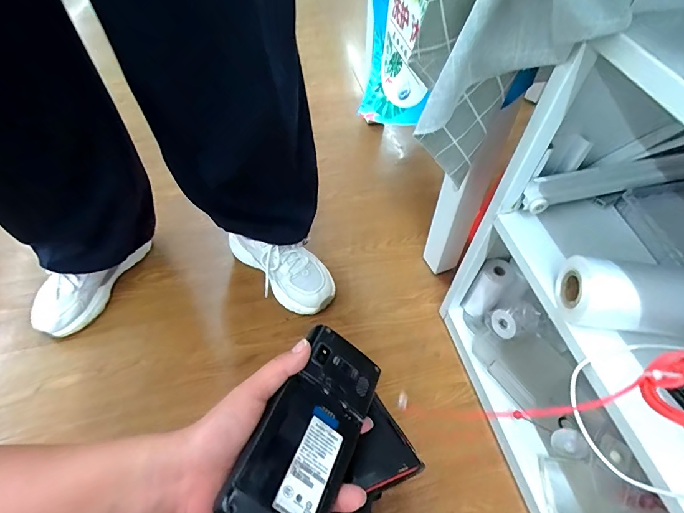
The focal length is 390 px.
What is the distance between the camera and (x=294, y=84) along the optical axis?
0.500m

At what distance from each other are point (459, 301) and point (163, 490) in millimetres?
556

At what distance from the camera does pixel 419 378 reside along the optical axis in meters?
0.675

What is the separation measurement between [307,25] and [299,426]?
1.359 m

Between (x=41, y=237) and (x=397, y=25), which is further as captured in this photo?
(x=397, y=25)

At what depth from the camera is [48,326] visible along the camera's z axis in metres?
0.688

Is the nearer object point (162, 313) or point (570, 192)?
point (570, 192)

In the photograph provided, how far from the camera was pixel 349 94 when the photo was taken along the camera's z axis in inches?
45.06

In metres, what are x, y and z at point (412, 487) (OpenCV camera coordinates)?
(0.104, 0.339, 0.579)

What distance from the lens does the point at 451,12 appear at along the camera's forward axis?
36.6 centimetres

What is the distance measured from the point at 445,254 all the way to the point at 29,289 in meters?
0.812

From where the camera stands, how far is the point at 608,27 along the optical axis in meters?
0.274

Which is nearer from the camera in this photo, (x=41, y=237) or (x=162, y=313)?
(x=41, y=237)

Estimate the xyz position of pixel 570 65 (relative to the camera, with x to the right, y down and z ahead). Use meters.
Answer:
(0.195, -0.163, 0.337)

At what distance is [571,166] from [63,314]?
0.813 metres

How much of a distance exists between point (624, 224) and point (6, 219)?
0.788m

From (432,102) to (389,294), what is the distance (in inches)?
18.27

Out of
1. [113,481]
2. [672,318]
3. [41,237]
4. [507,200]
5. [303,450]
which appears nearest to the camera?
[113,481]

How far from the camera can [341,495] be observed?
0.260 meters

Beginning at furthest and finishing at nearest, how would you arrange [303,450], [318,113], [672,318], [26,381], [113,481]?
[318,113] > [26,381] > [672,318] > [303,450] > [113,481]

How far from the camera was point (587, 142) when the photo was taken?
428 mm

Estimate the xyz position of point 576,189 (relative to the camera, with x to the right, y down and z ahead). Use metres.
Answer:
(0.280, -0.080, 0.471)

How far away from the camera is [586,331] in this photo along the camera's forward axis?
1.319ft
